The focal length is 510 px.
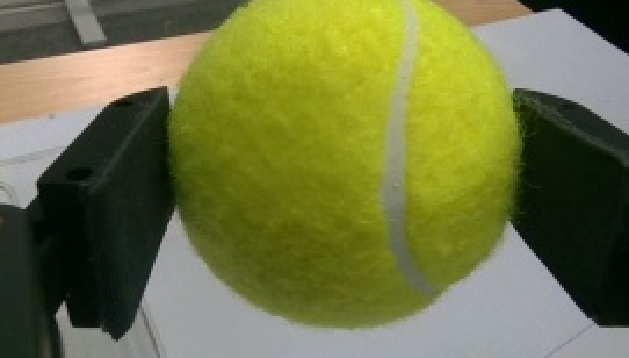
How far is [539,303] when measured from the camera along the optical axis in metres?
0.322

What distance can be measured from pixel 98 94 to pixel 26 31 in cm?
136.5

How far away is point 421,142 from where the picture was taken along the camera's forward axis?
85 mm

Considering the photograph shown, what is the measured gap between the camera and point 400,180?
8.4cm

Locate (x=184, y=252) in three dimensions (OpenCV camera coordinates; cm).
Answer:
(-7.7, 4.3, 30.0)

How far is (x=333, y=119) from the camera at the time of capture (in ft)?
0.273

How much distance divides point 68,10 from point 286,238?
1773 millimetres

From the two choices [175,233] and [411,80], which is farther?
[175,233]

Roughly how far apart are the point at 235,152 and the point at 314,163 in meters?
0.015

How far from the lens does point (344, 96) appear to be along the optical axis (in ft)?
0.273

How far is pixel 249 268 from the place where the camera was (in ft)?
0.310

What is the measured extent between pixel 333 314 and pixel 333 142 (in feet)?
0.112

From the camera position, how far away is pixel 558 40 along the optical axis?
581 mm

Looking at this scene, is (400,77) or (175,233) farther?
(175,233)

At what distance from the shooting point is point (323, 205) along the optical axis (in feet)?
0.279

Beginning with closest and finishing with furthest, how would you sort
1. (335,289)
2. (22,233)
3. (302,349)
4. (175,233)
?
1. (22,233)
2. (335,289)
3. (302,349)
4. (175,233)

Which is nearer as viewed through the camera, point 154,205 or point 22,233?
point 22,233

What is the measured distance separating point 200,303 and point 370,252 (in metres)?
0.212

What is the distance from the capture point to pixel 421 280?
3.66 inches

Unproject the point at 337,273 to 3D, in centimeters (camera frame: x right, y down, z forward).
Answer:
(0.4, 1.7, 9.0)

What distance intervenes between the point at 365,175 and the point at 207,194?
3.0cm

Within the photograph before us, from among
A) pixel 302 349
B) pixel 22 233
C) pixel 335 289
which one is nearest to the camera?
pixel 22 233

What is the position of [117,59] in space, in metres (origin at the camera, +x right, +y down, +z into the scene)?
(-0.177, -0.108, 0.447)
